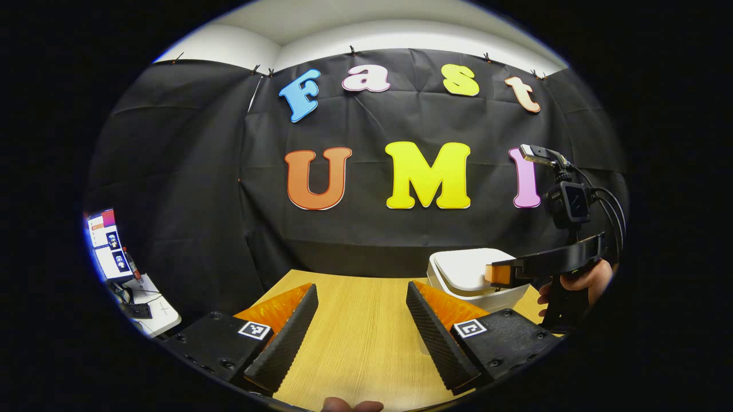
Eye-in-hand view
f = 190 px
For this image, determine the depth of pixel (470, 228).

Around 64.9 cm

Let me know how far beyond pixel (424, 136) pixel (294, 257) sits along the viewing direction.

Around 10.6 cm

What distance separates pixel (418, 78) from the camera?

Around 59.5 cm

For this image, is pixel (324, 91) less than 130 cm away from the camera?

Yes

